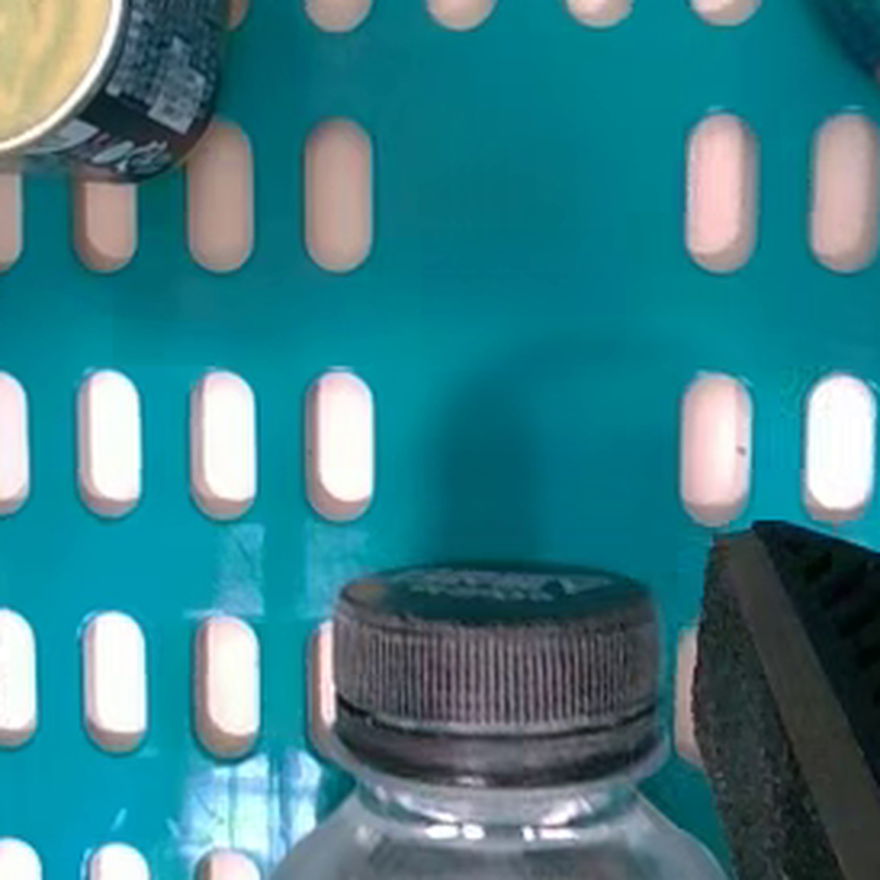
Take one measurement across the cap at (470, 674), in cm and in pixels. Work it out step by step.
Real size ≈ 3.7 cm
Edge pixels: (335, 674), (656, 674)
Apparent size = 656 - 335 = 321 px
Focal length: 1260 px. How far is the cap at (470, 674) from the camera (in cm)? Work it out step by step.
Distance = focal length × real size / apparent size = 1260 × 3.7 / 321 = 14.5 cm
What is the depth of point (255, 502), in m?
0.191
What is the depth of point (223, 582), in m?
0.193
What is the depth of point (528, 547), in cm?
18.9
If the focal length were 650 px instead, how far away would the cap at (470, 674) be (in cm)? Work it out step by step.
Distance = focal length × real size / apparent size = 650 × 3.7 / 321 = 7.5 cm
